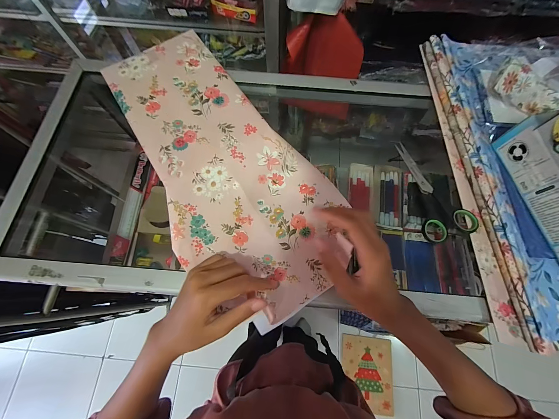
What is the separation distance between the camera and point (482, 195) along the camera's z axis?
0.330 m

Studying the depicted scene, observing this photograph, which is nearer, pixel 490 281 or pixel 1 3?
pixel 490 281

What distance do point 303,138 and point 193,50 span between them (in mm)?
1131

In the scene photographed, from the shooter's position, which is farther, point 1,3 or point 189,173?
point 1,3

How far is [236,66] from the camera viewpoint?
3.331 feet

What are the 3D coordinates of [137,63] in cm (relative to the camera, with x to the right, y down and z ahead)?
(-19.7, -20.2, 32.7)

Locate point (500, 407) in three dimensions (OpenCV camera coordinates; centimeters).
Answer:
(24.9, 22.4, 26.6)

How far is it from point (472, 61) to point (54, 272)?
2.414 feet

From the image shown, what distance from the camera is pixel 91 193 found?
0.628 metres

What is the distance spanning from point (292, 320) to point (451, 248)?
0.925 metres

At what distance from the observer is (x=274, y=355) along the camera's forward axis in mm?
478

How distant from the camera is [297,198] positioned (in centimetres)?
30.4

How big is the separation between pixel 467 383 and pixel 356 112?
1.245 metres

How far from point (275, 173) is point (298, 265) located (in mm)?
122

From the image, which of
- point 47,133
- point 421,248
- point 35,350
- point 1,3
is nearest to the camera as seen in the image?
point 47,133

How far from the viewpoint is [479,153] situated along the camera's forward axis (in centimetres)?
34.5

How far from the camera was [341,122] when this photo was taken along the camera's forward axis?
52.29 inches

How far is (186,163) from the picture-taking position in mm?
281

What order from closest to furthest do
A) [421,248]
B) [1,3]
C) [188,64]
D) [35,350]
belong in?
1. [188,64]
2. [421,248]
3. [1,3]
4. [35,350]

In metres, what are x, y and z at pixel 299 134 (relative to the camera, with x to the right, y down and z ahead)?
(0.133, -0.495, 1.562)

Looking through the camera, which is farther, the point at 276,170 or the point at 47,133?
the point at 47,133

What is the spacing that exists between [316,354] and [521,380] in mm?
987

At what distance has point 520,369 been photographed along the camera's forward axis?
1.139m
